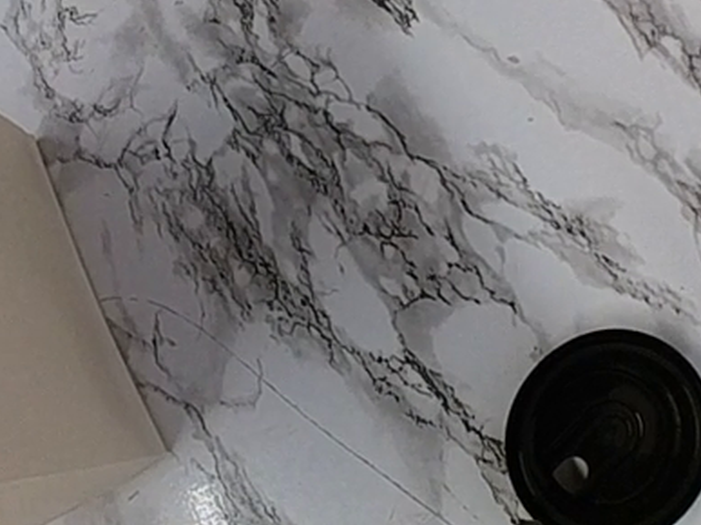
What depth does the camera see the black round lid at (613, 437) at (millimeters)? Approximately 243 mm
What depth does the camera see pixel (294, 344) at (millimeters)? Approximately 289 mm
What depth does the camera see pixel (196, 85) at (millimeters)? Approximately 330 mm
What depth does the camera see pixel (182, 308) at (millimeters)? Approximately 305 mm
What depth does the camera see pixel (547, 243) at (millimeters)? Approximately 272 mm
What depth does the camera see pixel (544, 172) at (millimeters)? Approximately 279 mm
